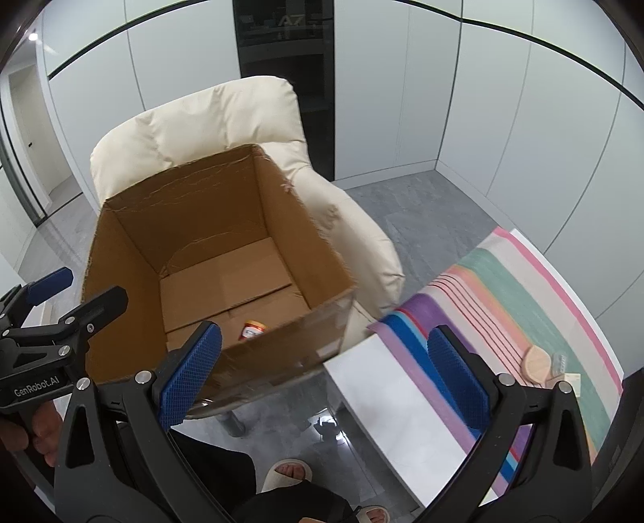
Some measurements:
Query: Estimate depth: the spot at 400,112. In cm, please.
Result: 108.1 centimeters
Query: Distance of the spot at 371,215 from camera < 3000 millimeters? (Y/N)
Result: Y
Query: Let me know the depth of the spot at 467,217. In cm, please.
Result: 118.1 centimeters
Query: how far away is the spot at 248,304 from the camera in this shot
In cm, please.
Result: 41.8 centimeters
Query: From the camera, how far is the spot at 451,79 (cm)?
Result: 99.9 centimeters
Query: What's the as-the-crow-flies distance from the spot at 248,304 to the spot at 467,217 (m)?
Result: 1.228 meters
